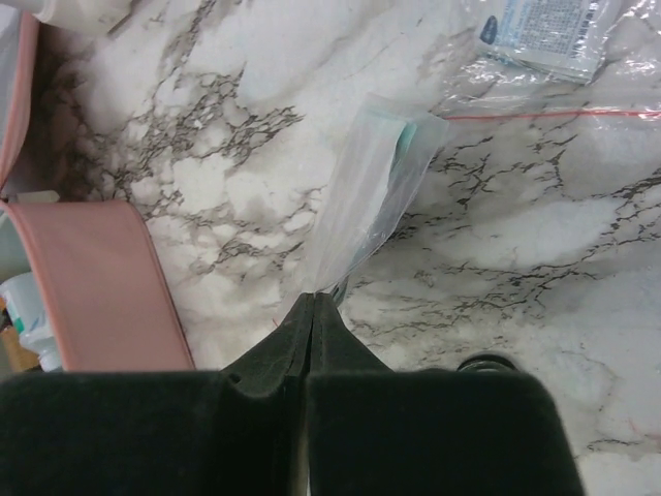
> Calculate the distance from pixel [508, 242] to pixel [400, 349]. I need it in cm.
8.1 centimetres
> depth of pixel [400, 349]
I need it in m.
0.220 metres
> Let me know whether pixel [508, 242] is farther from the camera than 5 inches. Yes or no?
Yes
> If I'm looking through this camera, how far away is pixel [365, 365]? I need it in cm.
8.2 centimetres
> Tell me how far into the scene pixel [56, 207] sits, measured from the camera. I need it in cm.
29.4 centimetres
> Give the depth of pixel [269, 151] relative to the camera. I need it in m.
0.253 metres
